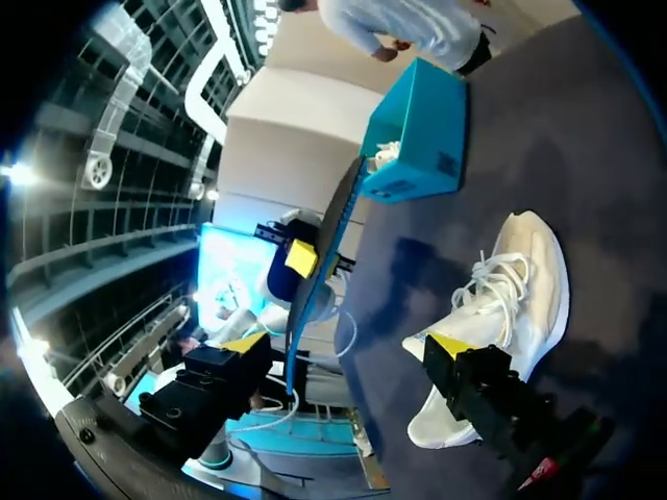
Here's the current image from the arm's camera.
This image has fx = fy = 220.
3D dist the spot at pixel (361, 102) to the spot at pixel (533, 273)	201.0 cm.
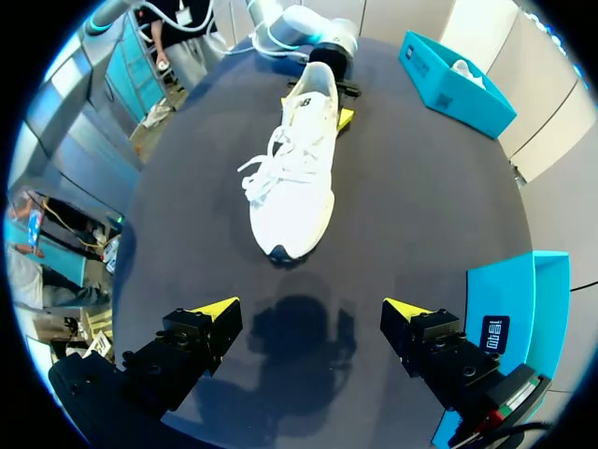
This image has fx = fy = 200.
3D dist the spot at pixel (365, 328) to the spot at pixel (234, 367)	18.7 cm.
